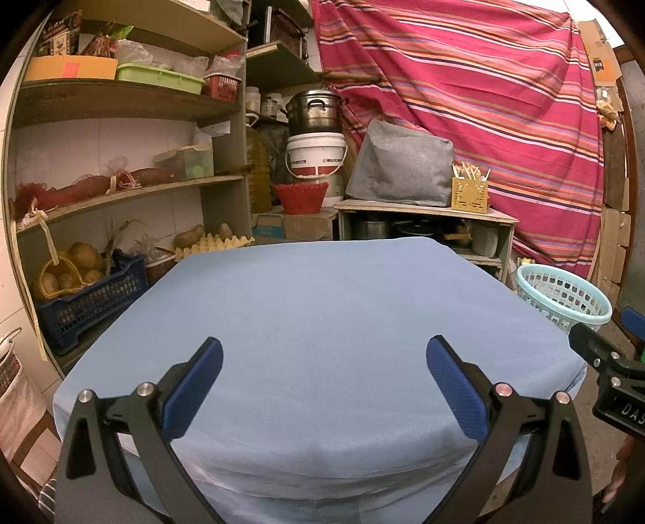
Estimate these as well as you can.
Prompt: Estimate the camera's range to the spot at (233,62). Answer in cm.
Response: 61.9 centimetres

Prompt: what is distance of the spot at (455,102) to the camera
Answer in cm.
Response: 95.8 centimetres

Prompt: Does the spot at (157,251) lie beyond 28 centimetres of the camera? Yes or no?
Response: yes

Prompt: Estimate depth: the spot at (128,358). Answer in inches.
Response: 9.5 inches

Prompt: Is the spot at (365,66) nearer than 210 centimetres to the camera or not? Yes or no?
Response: yes

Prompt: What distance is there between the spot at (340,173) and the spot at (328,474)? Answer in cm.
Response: 122.4 centimetres

